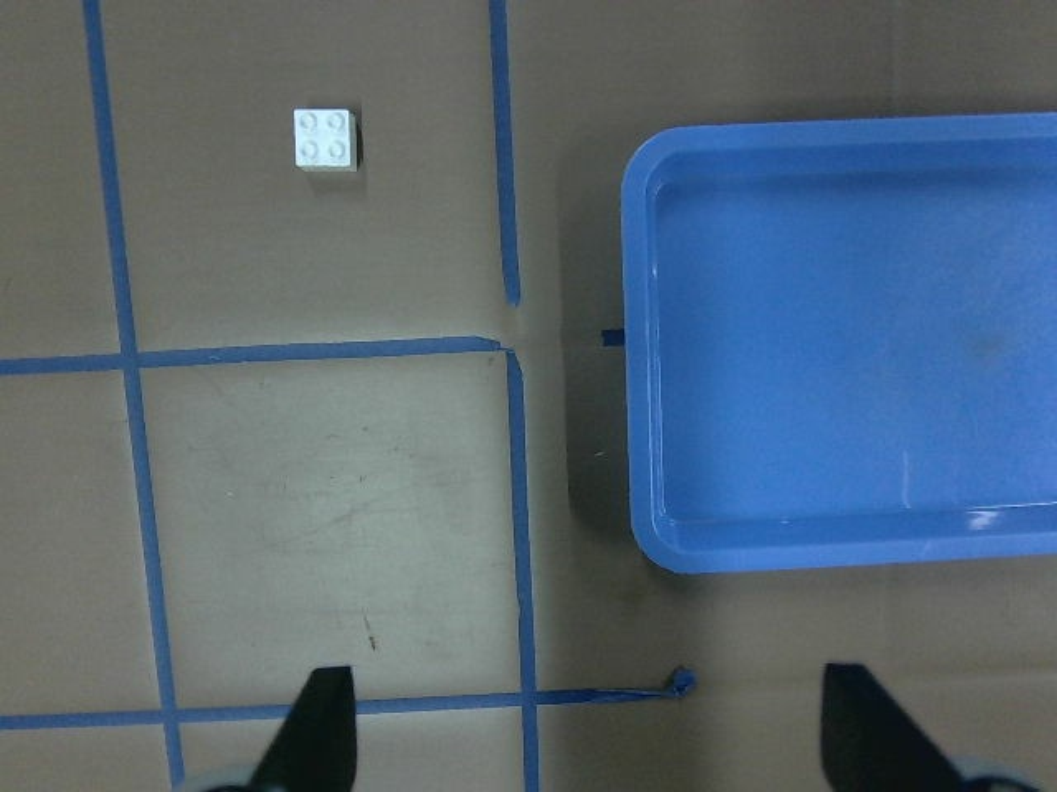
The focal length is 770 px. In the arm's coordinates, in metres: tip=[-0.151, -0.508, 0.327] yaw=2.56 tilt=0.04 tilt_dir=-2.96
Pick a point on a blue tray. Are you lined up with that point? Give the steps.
Blue tray: pixel (843, 281)
Where the gripper would land: (543, 443)
Offset right in the picture ~ 0.190 m
Offset up in the picture ~ 0.099 m
Picture right, in the arm's axes = (cos(yaw), sin(yaw)) = (cos(2.56), sin(2.56)) = (-0.836, 0.549)
Picture up, in the arm's axes = (-sin(yaw), cos(yaw)) = (-0.549, -0.836)
Move = offset right * picture right + offset up * picture up = 0.190 * (-0.836, 0.549) + 0.099 * (-0.549, -0.836) = (-0.213, 0.022) m
New position = tip + move = (-0.151, -0.508) + (-0.213, 0.022) = (-0.364, -0.486) m
Distance to move = sqrt((-0.213)**2 + 0.022**2) = 0.214 m
Lined up (within 0.02 m)? 0.214 >= 0.02, so no
